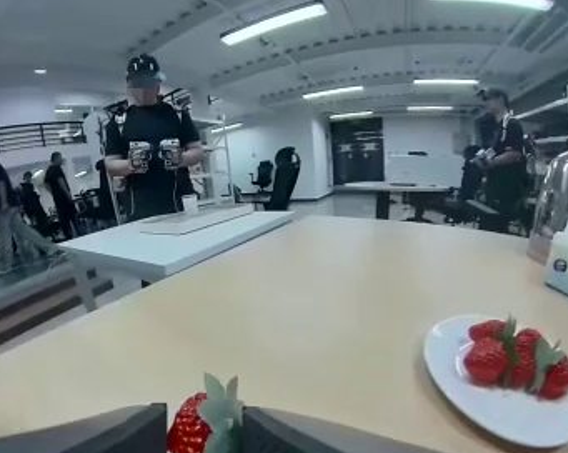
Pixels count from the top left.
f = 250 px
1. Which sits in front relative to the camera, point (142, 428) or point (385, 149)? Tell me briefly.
Depth-wise, of point (142, 428) and point (385, 149), the nearer is point (142, 428).
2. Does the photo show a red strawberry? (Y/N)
Y
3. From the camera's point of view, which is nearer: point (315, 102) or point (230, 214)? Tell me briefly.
Of point (315, 102) and point (230, 214), the one in front from the camera's view is point (230, 214).
